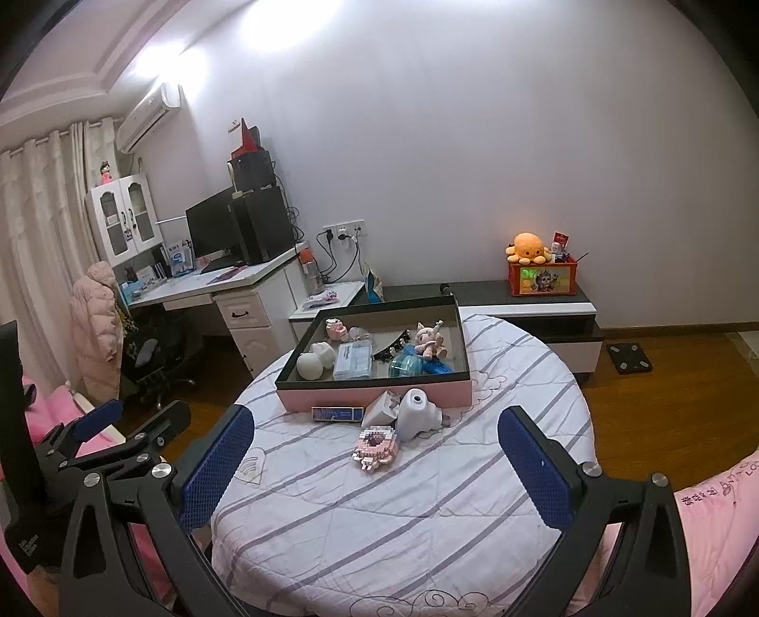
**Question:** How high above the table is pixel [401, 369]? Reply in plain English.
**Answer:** Its height is 4.3 centimeters.

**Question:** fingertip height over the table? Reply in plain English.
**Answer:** The drop is 20.1 centimeters.

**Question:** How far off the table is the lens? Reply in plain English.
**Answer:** The camera is at 29.5 centimeters.

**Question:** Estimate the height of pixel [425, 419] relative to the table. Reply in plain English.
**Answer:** Its height is 2.4 centimeters.

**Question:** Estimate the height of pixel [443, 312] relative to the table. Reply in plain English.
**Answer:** Its height is 2.2 centimeters.

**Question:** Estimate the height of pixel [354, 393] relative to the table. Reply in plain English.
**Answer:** It's 3.4 centimeters up.

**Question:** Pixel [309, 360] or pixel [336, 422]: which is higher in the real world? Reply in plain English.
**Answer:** Pixel [309, 360] is higher.

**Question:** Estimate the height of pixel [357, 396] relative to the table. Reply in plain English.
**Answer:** Its height is 2.8 centimeters.

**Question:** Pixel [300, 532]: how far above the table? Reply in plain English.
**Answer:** It's 0.0 centimeters up.

